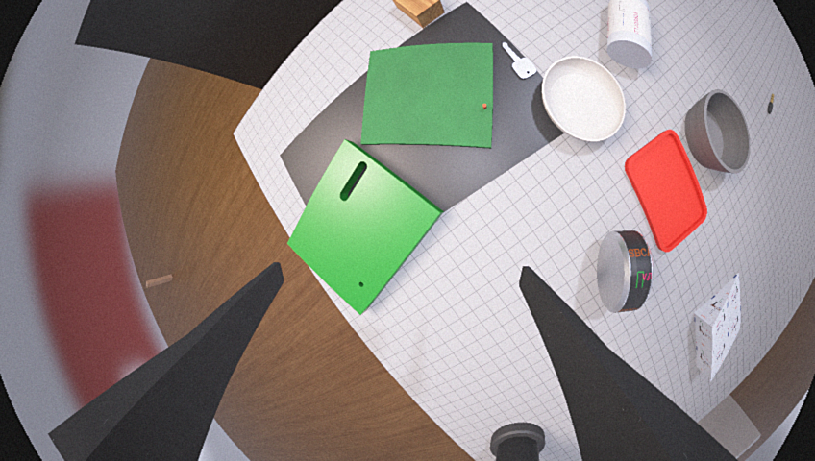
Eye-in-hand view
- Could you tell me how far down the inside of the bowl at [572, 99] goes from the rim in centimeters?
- 2.3 cm
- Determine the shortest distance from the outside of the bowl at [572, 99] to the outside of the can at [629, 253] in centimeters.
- 9.4 cm
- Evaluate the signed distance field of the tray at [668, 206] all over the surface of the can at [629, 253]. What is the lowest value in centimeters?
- 4.3 cm
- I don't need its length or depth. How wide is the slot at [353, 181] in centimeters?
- 1.4 cm
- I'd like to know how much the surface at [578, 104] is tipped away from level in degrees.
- 0 degrees
